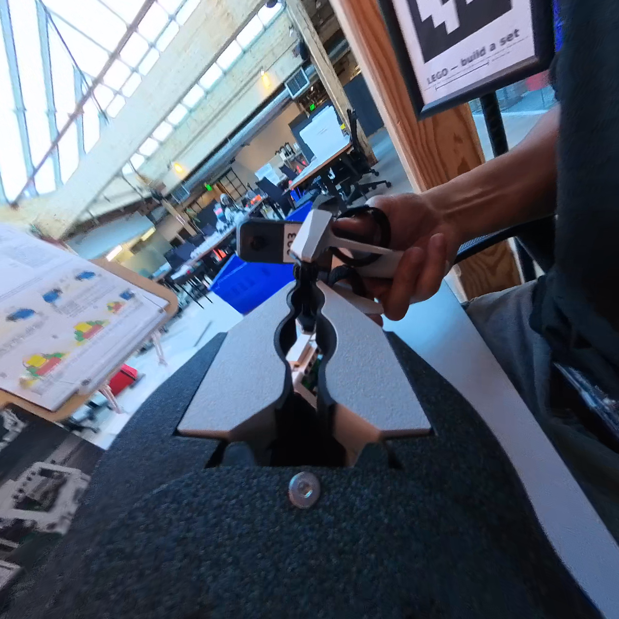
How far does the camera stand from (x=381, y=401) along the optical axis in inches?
2.80

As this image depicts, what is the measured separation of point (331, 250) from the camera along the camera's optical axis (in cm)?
19.8

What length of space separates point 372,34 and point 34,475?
102.4 cm

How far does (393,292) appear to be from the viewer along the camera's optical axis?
8.33 inches

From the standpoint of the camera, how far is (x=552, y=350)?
294 millimetres

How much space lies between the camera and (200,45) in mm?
4152

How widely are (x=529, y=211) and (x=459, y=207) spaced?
8.8cm

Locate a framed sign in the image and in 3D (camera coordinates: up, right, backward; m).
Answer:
(469, 50), at (0.433, 0.267, -0.435)

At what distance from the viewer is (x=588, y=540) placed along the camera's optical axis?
12.3 cm

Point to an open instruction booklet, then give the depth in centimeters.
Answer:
[67, 318], 50.6 centimeters

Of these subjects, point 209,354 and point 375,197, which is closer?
point 209,354

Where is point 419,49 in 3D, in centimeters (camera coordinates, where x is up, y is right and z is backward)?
(48.5, 20.6, -48.4)

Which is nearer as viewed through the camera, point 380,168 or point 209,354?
point 209,354

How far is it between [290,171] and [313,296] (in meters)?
4.884

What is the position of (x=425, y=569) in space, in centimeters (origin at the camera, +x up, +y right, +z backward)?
(-4.1, 1.8, -4.1)

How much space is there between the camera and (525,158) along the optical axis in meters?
0.267

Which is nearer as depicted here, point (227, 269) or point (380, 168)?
point (227, 269)

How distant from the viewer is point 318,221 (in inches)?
5.89

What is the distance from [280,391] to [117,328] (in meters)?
0.597
